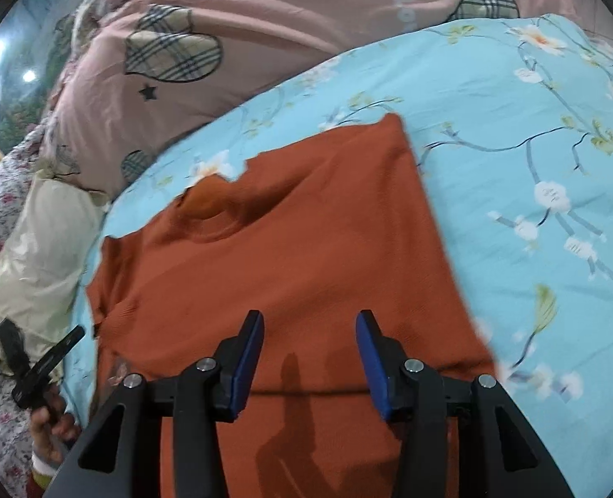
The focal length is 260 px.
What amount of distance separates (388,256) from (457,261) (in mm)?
44

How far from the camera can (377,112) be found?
234 mm

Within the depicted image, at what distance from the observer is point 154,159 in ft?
1.68

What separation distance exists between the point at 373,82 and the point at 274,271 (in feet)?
0.85

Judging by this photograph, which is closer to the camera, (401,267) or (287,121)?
(401,267)

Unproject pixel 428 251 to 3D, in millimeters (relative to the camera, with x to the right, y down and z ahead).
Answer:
(72, 1, 140)

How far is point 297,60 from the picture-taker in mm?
347

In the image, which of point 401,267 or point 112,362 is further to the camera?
point 112,362

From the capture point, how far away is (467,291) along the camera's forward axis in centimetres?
12.3

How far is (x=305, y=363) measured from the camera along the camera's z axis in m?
0.14

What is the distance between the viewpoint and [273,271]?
0.20 m

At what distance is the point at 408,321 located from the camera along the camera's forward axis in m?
0.12

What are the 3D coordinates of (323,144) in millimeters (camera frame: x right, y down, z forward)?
(16, -103, 238)

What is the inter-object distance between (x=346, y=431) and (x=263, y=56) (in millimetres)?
492

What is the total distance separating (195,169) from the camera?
1.281ft

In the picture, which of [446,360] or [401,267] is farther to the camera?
[401,267]

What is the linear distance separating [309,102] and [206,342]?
323 mm

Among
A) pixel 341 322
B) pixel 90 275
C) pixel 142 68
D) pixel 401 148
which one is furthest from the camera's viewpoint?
pixel 90 275

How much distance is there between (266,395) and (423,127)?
0.25m

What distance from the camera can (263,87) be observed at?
39.1 cm

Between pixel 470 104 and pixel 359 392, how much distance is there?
0.26m

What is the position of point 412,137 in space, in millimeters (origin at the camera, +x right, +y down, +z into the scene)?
(95, -100, 200)

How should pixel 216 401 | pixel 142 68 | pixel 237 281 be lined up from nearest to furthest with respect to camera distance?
pixel 216 401 → pixel 237 281 → pixel 142 68
